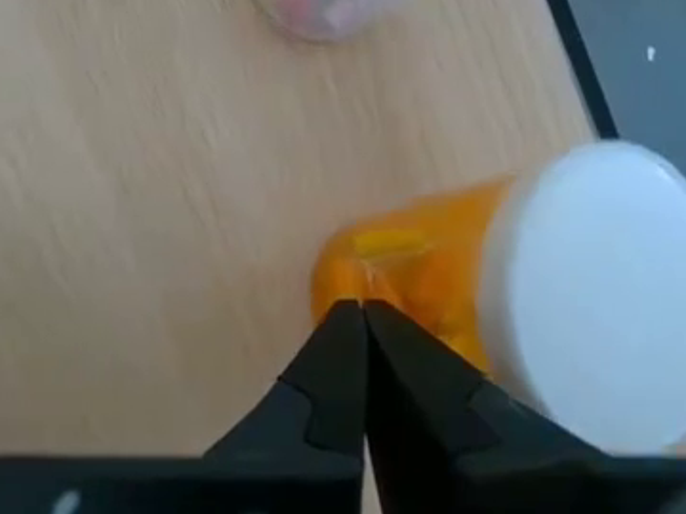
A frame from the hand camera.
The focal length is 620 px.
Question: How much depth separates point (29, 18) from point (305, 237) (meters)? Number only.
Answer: 0.025

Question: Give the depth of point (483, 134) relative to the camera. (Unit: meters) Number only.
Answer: 0.162

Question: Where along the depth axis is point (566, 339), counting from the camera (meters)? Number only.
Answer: 0.085

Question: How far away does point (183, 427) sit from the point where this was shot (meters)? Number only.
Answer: 0.122

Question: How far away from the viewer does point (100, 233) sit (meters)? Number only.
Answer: 0.116

